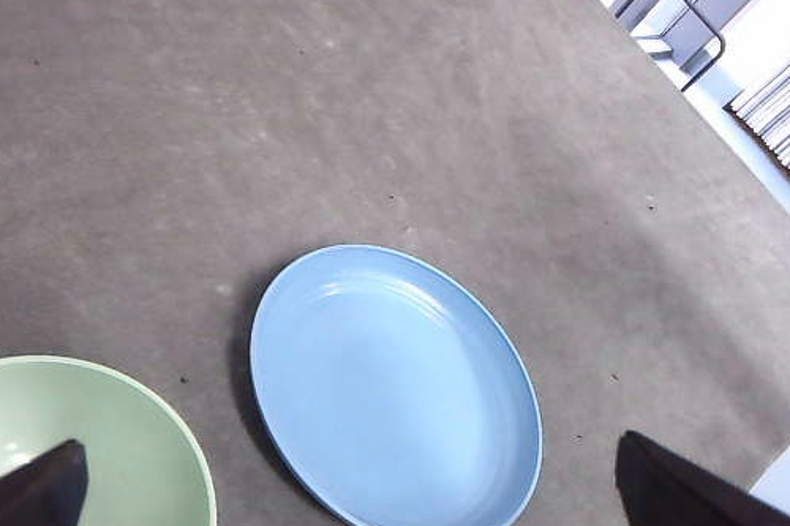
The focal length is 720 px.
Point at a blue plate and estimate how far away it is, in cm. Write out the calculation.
Pixel: (394, 389)
Opposite edges: (276, 278), (516, 518)
Apparent size = √((516 − 276)² + (518 − 278)²) = 339 px
True size ≈ 19.9 cm
Depth = focal length × true size ÷ apparent size = 720 × 19.9 ÷ 339 = 42.3 cm
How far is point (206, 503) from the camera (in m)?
0.317
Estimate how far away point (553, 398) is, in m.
0.526
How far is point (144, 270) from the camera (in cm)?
42.2
